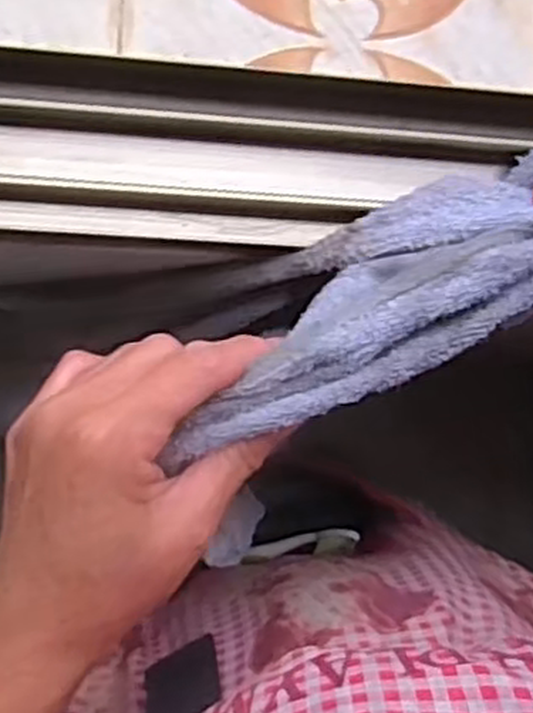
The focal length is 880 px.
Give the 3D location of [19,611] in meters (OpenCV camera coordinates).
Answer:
(-0.082, 0.084, 0.297)

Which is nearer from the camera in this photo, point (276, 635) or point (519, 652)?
point (519, 652)

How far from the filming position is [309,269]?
1.131 ft

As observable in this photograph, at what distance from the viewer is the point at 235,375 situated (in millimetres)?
308

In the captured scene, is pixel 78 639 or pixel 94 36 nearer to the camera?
pixel 78 639

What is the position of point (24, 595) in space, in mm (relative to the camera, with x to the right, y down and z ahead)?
(-80, 79, 297)

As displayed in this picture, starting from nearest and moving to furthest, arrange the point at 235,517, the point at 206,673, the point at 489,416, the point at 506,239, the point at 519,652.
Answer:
the point at 519,652 → the point at 506,239 → the point at 206,673 → the point at 235,517 → the point at 489,416

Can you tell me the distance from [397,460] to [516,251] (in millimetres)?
1097

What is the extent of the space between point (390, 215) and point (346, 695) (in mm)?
174

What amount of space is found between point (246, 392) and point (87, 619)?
91 millimetres

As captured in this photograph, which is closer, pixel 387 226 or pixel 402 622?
pixel 387 226

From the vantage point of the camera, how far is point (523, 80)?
1.333ft

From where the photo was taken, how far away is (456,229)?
333mm

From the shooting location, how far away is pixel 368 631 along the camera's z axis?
0.37 metres

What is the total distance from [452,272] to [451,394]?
1.08 m

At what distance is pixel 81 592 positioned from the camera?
289 mm

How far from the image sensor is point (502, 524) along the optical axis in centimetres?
140.2

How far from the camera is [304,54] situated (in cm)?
39.1

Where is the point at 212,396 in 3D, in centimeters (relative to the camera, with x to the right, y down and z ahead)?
(-1.8, 1.4, 30.5)

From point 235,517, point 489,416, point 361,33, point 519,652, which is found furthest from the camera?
point 489,416

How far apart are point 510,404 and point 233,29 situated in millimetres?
1071

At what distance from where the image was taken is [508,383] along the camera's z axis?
1.36 m

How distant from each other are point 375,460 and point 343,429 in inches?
2.92
